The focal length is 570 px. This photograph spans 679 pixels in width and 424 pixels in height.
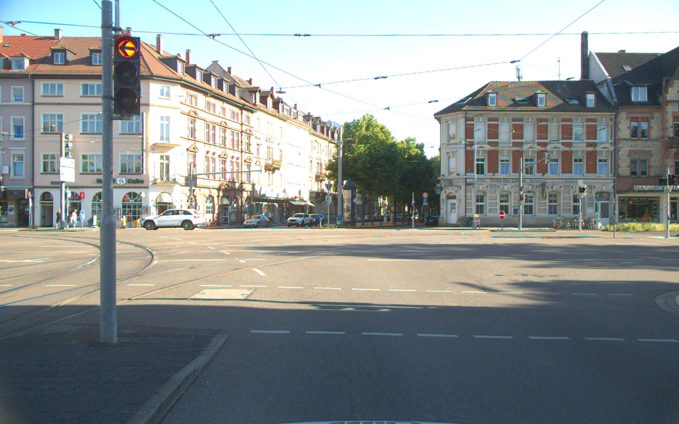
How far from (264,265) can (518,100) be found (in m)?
50.2

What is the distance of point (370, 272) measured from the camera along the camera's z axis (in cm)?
1347

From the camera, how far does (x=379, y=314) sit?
8.24 meters

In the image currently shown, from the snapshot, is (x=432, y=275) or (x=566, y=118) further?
(x=566, y=118)

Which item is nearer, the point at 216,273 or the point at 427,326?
the point at 427,326

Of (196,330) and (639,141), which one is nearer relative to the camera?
(196,330)

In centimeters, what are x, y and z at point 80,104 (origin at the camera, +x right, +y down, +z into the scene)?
(-2581, -1024, 5726)

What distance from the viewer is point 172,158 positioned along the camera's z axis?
5848 centimetres

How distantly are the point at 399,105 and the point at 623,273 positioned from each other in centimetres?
1185

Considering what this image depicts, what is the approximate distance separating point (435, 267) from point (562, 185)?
4759 centimetres

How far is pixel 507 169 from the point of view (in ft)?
192

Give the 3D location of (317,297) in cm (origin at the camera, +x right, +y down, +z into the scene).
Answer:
(-38, 137, 963)

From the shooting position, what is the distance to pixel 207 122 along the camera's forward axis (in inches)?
2549

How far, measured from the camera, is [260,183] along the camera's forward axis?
78.7 meters

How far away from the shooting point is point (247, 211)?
247 feet

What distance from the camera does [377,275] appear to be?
1284cm

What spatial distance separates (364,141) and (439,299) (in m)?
59.0

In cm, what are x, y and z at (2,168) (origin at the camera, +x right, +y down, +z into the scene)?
(-3347, -416, 5722)

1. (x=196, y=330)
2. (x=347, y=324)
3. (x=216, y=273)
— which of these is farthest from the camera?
(x=216, y=273)

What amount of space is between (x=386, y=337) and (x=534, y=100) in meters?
56.9

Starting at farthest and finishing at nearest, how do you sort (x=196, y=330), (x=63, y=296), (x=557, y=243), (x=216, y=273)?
(x=557, y=243) > (x=216, y=273) > (x=63, y=296) > (x=196, y=330)

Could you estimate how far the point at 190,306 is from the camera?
8385 millimetres

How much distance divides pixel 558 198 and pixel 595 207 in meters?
3.82
